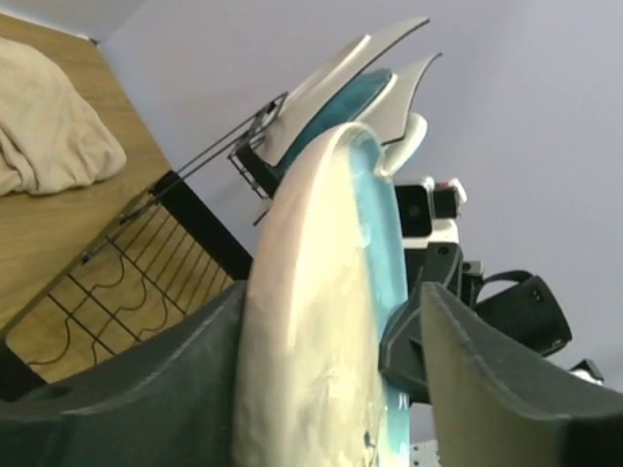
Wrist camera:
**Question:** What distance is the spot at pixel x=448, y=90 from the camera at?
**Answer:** 0.831 meters

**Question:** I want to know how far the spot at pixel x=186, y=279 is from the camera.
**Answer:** 0.727 meters

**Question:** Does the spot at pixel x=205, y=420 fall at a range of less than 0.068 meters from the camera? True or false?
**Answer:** false

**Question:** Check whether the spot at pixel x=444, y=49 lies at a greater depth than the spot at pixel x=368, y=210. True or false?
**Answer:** true

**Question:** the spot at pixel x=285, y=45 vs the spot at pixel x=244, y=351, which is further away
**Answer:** the spot at pixel x=285, y=45

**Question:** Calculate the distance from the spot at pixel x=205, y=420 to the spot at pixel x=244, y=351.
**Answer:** 0.020 meters

